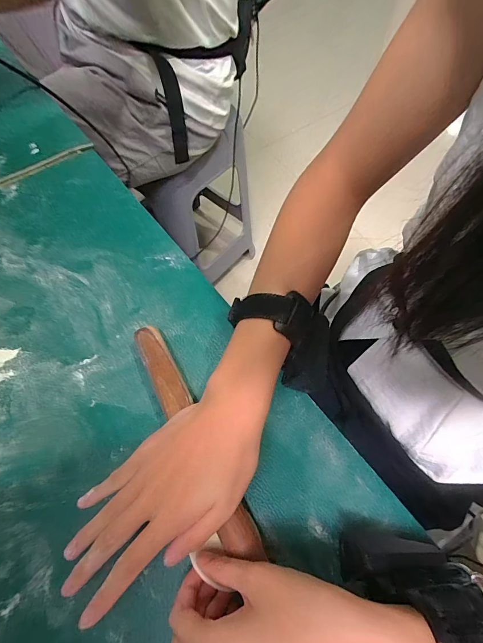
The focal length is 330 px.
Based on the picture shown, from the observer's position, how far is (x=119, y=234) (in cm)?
38.7

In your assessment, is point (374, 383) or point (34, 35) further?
point (34, 35)

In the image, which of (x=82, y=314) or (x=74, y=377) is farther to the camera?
(x=82, y=314)

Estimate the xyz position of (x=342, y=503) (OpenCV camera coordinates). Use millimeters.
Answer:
(85, 154, 245)

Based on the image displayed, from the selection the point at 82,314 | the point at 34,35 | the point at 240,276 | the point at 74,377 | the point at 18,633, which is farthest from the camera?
the point at 240,276

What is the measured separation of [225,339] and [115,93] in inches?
23.37

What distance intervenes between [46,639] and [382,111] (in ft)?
1.40

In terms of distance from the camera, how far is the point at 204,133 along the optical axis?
791mm

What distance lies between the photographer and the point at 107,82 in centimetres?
69.2

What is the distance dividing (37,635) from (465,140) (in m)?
0.42

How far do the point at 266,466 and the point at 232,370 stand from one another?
0.10m

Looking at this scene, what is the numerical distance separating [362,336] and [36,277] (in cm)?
35.6

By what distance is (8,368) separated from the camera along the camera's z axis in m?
0.30

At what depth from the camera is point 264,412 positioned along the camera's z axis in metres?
0.22

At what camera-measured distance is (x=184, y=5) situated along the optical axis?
2.083 ft

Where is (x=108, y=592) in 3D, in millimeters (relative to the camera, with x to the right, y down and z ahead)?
(-86, 177, 180)

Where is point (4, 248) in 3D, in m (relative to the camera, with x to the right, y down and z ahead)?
(-0.248, -0.067, 0.372)

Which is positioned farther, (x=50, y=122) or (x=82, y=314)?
(x=50, y=122)

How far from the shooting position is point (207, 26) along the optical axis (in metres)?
0.68

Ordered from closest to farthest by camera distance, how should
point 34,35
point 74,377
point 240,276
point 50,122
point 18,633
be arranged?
point 18,633
point 74,377
point 50,122
point 34,35
point 240,276

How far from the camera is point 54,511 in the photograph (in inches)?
9.27

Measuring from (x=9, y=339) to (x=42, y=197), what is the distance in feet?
0.59

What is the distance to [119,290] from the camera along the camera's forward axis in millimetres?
348
